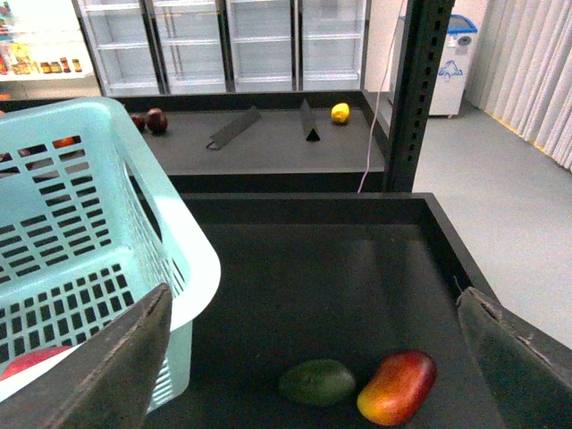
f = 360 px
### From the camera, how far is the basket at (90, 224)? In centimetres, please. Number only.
41.1

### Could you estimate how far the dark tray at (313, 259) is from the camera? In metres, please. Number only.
0.720

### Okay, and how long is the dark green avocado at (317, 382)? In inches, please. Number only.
4.0

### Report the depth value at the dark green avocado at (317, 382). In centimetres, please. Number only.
45.2

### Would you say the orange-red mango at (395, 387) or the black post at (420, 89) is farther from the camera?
black post

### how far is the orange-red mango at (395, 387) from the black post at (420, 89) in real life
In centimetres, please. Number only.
52.9

